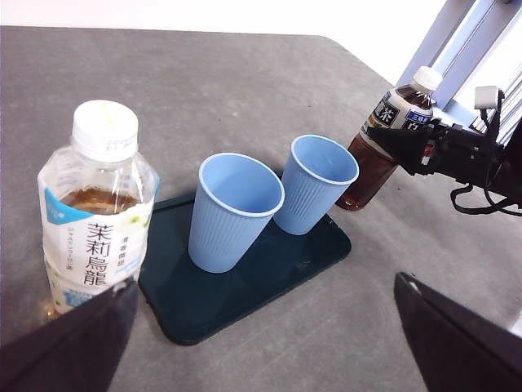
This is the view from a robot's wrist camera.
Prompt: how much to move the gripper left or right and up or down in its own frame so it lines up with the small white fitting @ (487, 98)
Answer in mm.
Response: right 242 millimetres, up 29 millimetres

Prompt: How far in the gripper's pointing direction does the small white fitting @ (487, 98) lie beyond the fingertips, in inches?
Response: 12.5 inches

